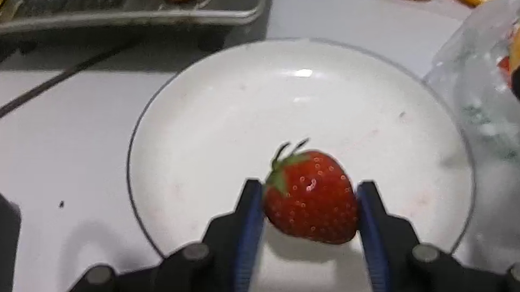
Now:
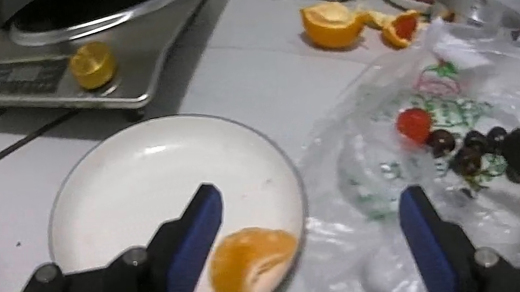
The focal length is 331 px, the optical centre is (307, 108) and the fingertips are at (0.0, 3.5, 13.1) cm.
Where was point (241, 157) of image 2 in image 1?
[369, 87]
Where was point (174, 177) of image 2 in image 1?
[285, 112]
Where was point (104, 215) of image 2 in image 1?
[197, 160]
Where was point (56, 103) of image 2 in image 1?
[123, 19]
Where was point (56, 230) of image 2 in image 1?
[135, 178]
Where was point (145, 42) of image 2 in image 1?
out of view
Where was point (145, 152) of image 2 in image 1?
[245, 81]
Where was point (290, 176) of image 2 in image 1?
[436, 108]
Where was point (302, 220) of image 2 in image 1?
[466, 158]
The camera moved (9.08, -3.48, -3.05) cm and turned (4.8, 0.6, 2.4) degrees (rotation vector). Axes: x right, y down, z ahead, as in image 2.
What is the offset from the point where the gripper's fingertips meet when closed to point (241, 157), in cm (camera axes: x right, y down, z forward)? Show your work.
In image 1: (369, 87)
Lens distortion: small
Without the rotation = (369, 87) rotated by (-4.8, -0.6, -2.4) degrees = (365, 112)
Parallax in x = 365 - 241 = 124 px
Pixels from centre = 365 - 307 = 58 px
Depth = (focal length * move right - pixels from centre * move ahead) / parallax = (331 * 9.08 - 58 * (-3.05)) / 124 = (3005.48 - (-176.9)) / 124 = 3182.38 / 124 = 25.7 cm
Right of the camera = (x - centre x) * depth / focal length = (241 - 307) * 25.7 / 331 = -5.1 cm
Down from the camera = (y - centre y) * depth / focal length = (157 - 108) * 25.7 / 331 = 3.8 cm
Offset = (right, down, depth) - fingertips = (-5.1, 3.8, 25.7) - (0.0, 3.5, 13.1) = (-5.1, 0.3, 12.6) cm
Between the fingers? no
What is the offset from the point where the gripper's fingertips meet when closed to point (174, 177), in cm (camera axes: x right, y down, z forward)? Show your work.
In image 1: (285, 112)
Lens distortion: too large to triangulate
Depth by eye ~ 24.8 cm
Right of the camera ~ -10.8 cm
Down from the camera ~ 5.6 cm
Offset = (right, down, depth) - fingertips = (-10.8, 5.6, 24.8) - (0.0, 3.5, 13.1) = (-10.8, 2.1, 11.7) cm
Between the fingers? no
